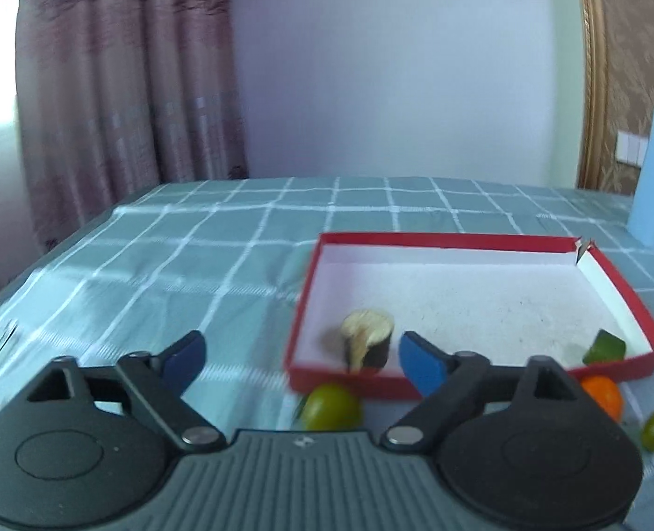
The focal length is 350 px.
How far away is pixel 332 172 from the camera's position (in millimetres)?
1240

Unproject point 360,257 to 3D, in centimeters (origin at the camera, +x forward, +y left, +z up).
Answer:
(36.6, -3.5, 0.8)

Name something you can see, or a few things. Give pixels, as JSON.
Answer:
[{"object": "red tray", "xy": [613, 282]}, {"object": "green wedge", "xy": [603, 346]}]

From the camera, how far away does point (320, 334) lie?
276 millimetres

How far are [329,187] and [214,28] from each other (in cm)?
95.6

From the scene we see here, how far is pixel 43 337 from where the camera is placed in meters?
0.254

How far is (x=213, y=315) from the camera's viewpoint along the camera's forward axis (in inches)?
11.73

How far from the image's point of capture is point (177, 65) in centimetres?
85.7

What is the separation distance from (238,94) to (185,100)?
0.236 metres

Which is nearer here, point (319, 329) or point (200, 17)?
point (319, 329)

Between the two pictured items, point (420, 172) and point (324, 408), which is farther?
point (420, 172)

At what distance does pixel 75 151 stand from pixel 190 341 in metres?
0.877

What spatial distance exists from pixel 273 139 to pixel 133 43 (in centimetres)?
65.3

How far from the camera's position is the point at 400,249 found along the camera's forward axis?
1.186ft

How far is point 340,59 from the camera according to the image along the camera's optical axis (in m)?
1.027

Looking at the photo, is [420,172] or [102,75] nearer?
[102,75]

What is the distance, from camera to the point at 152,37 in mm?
748

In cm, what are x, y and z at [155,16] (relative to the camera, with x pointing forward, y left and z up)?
(71.6, 47.8, 71.0)
